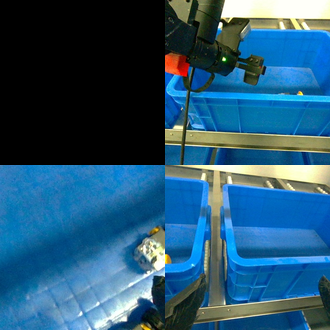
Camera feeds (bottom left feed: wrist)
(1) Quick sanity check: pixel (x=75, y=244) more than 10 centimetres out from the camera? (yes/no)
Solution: Yes.
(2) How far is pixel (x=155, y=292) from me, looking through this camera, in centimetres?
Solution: 10.5 centimetres.
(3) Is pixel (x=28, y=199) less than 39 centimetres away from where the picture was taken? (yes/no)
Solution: Yes.
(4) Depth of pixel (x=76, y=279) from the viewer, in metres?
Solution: 0.237 metres.
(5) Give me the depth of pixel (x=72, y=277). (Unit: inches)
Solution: 9.3 inches.
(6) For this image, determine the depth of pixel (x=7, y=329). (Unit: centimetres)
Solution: 20.9 centimetres.
